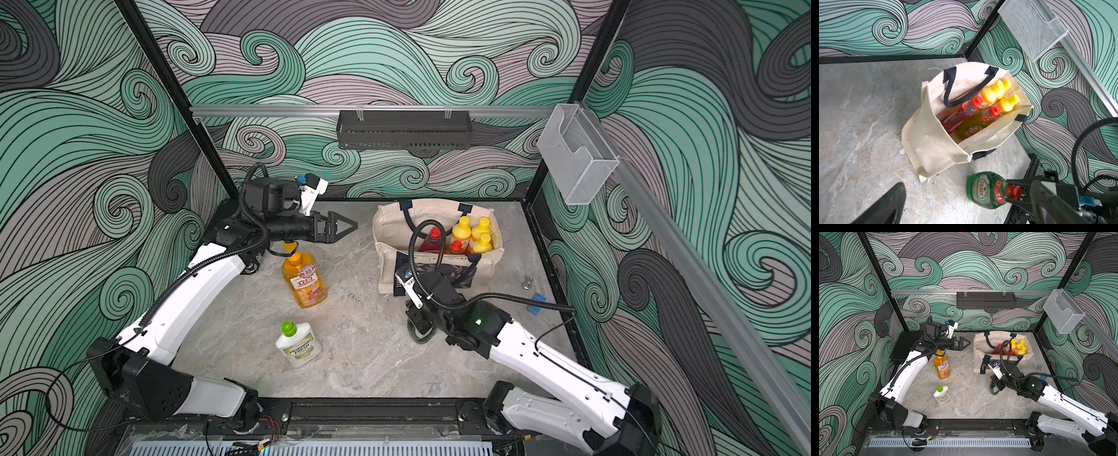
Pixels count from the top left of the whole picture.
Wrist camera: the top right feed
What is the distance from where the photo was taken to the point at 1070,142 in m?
0.645

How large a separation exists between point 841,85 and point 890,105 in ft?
0.422

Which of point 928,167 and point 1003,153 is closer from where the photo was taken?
point 928,167

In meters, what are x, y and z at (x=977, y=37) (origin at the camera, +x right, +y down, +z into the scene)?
(0.053, -0.416, 0.755)

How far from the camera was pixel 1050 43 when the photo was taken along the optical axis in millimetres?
530

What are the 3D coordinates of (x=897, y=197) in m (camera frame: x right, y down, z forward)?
(-0.046, 0.052, 0.080)

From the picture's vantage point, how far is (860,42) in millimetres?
408

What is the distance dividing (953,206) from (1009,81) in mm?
411

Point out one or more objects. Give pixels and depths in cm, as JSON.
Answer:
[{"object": "dark green Fairy bottle", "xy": [985, 189], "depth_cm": 35.7}, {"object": "canvas tote", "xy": [930, 139], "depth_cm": 24.2}]

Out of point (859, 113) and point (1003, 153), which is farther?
point (1003, 153)

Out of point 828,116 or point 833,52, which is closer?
point 828,116

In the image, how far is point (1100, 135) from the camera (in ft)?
1.865

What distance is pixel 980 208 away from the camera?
1.407 feet

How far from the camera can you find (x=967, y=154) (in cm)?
19.9

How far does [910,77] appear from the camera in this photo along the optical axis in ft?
1.640

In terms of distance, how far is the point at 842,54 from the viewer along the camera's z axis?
1.320 ft

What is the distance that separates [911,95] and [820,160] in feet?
0.906

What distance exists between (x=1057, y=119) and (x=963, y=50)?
0.652 m
